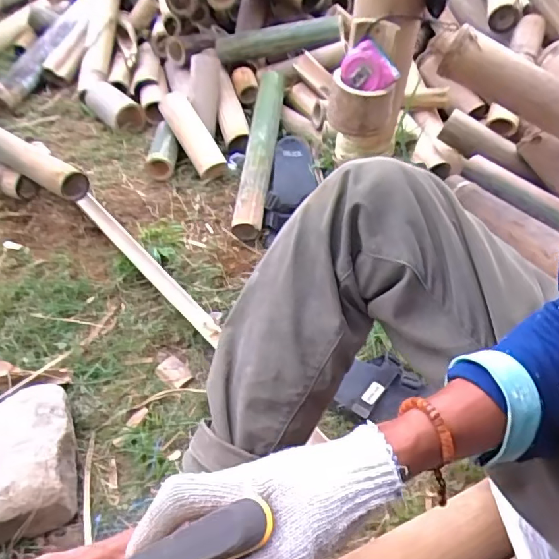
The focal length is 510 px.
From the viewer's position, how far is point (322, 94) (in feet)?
3.861

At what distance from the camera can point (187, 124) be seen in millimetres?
1128

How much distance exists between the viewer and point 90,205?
3.187ft

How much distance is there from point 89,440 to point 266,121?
0.722 meters

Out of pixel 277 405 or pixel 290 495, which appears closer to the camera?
pixel 290 495

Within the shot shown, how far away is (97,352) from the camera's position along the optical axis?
838 mm

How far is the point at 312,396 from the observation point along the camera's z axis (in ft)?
1.589

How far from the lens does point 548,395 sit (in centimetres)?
35.0

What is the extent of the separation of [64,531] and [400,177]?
60.5cm

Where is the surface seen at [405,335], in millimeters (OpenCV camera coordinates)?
(113, 51, 454)

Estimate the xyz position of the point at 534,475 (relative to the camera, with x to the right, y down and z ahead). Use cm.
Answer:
(21.6, 16.6, 42.8)

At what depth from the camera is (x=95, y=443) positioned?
2.455 feet

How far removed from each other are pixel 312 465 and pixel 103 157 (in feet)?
3.217

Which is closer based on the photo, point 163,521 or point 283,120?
point 163,521

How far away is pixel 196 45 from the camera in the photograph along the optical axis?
4.203ft

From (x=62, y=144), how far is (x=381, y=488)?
112.9cm

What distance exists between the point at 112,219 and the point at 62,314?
0.203 m

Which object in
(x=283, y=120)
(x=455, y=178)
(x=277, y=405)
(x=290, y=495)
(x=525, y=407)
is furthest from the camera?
(x=283, y=120)

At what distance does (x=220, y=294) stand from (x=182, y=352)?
120 millimetres

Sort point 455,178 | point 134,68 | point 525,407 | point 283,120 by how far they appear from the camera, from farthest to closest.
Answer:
point 134,68 > point 283,120 > point 455,178 > point 525,407

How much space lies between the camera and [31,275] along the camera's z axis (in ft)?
2.934

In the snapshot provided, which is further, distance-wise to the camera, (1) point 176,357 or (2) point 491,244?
(1) point 176,357

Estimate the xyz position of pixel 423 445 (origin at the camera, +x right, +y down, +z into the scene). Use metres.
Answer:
(0.095, 0.109, 0.334)
